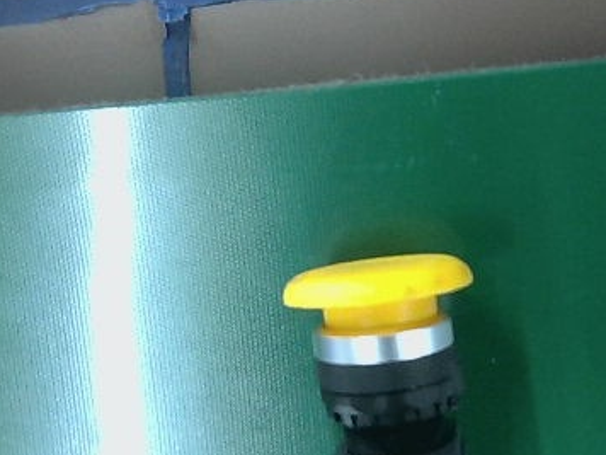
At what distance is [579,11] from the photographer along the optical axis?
0.786ft

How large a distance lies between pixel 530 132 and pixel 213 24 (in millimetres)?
123

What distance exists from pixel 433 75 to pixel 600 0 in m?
0.09

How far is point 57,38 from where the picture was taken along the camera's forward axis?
0.27 metres

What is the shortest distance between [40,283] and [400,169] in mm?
91

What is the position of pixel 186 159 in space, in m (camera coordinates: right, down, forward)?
(-0.027, -0.016, 0.190)

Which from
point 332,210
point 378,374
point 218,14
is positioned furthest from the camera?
point 218,14

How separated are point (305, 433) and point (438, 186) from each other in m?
0.07

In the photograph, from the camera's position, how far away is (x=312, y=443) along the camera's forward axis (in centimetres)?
18.5

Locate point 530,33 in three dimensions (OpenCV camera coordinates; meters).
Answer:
(0.070, -0.060, 0.242)

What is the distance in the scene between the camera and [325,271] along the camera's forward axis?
17.5 cm

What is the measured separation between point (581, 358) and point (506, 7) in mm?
119

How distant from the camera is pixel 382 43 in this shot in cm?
25.0

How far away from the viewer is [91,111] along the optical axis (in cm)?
19.3

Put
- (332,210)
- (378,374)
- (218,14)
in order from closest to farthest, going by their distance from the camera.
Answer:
(378,374) < (332,210) < (218,14)

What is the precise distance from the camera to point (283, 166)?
7.30 inches

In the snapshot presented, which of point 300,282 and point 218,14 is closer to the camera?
point 300,282

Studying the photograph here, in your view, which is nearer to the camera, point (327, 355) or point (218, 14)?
point (327, 355)

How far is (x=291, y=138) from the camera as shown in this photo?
0.607ft

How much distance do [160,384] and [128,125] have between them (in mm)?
62

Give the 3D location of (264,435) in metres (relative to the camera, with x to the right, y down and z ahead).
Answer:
(-0.009, 0.049, 0.187)

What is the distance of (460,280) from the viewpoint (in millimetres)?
168

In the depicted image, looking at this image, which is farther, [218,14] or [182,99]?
[218,14]
